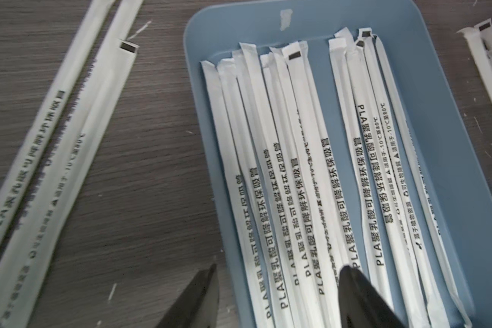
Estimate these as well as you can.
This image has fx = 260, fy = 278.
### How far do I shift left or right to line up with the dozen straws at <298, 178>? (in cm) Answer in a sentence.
The left/right displacement of the dozen straws at <298, 178> relative to the tool tip is 1.8 centimeters right.

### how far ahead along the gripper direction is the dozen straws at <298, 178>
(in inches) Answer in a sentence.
For the fingertips to be even with the dozen straws at <298, 178>, the arm must advance 3.6 inches.

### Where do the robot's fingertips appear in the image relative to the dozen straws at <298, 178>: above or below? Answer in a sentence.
In the image, the robot's fingertips are below the dozen straws at <298, 178>.

